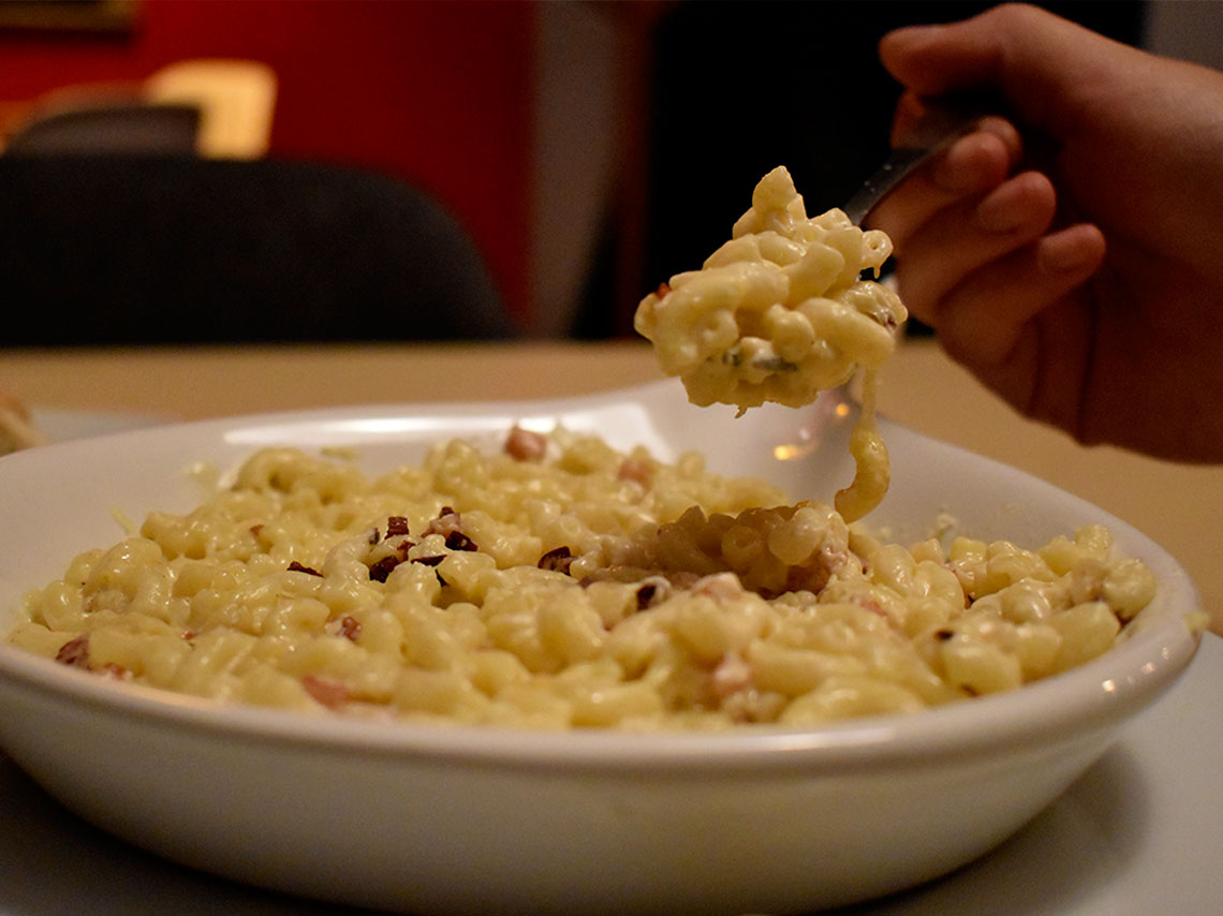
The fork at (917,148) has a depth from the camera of 39 centimetres.
